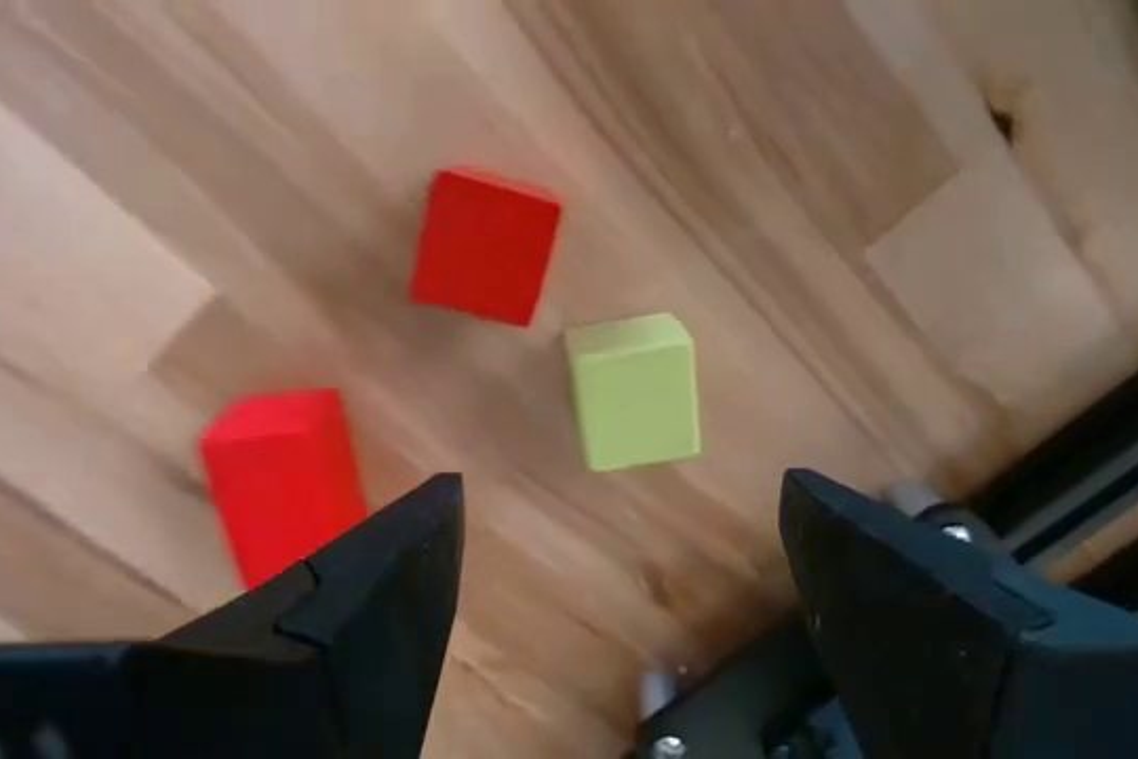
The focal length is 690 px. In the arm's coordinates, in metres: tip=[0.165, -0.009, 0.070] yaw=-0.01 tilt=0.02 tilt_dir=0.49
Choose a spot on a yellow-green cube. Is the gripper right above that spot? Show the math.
Yellow-green cube: pixel (631, 391)
Where the gripper would land: (608, 379)
Offset right in the picture ≈ 0.005 m
Offset up in the picture ≈ -0.003 m
Picture right, in the arm's axes = (cos(yaw), sin(yaw)) = (cos(-0.01), sin(-0.01)) = (1.000, -0.010)
Picture up, in the arm's axes = (-sin(yaw), cos(yaw)) = (0.010, 1.000)
Move = offset right * picture right + offset up * picture up = 0.005 * (1.000, -0.010) + (-0.003) * (0.010, 1.000) = (0.005, -0.003) m
Target = tip + move = (0.165, -0.009) + (0.005, -0.003) = (0.170, -0.012) m
Distance to move = sqrt(0.005^2 + (-0.003)^2) = 0.006 m
Lined up (within 0.02 m)? 0.006 < 0.02, so yes
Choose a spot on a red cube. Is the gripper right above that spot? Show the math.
Red cube: pixel (485, 249)
Where the gripper would land: (608, 379)
Offset right in the picture ≈ -0.028 m
Offset up in the picture ≈ 0.030 m
Picture right, in the arm's axes = (cos(yaw), sin(yaw)) = (cos(-0.01), sin(-0.01)) = (1.000, -0.010)
Picture up, in the arm's axes = (-sin(yaw), cos(yaw)) = (0.010, 1.000)
Move = offset right * picture right + offset up * picture up = -0.028 * (1.000, -0.010) + 0.030 * (0.010, 1.000) = (-0.028, 0.030) m
Target = tip + move = (0.165, -0.009) + (-0.028, 0.030) = (0.137, 0.021) m
Distance to move = sqrt((-0.028)^2 + 0.030^2) = 0.041 m
Lined up (within 0.02 m)? 0.041 >= 0.02, so no
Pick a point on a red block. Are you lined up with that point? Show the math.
Red block: pixel (279, 483)
Where the gripper would land: (608, 379)
Offset right in the picture ≈ -0.080 m
Offset up in the picture ≈ -0.026 m
Picture right, in the arm's axes = (cos(yaw), sin(yaw)) = (cos(-0.01), sin(-0.01)) = (1.000, -0.010)
Picture up, in the arm's axes = (-sin(yaw), cos(yaw)) = (0.010, 1.000)
Move = offset right * picture right + offset up * picture up = -0.080 * (1.000, -0.010) + (-0.026) * (0.010, 1.000) = (-0.080, -0.025) m
Target = tip + move = (0.165, -0.009) + (-0.080, -0.025) = (0.085, -0.034) m
Distance to move = sqrt((-0.080)^2 + (-0.025)^2) = 0.084 m
Lined up (within 0.02 m)? 0.084 >= 0.02, so no
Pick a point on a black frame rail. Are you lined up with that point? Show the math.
Black frame rail: pixel (1122, 441)
Where the gripper would land: (608, 379)
Offset right in the picture ≈ 0.148 m
Offset up in the picture ≈ -0.028 m
Picture right, in the arm's axes = (cos(yaw), sin(yaw)) = (cos(-0.01), sin(-0.01)) = (1.000, -0.010)
Picture up, in the arm's axes = (-sin(yaw), cos(yaw)) = (0.010, 1.000)
Move = offset right * picture right + offset up * picture up = 0.148 * (1.000, -0.010) + (-0.028) * (0.010, 1.000) = (0.148, -0.029) m
Target = tip + move = (0.165, -0.009) + (0.148, -0.029) = (0.313, -0.038) m
Distance to move = sqrt(0.148^2 + (-0.029)^2) = 0.151 m
Lined up (within 0.02 m)? 0.151 >= 0.02, so no
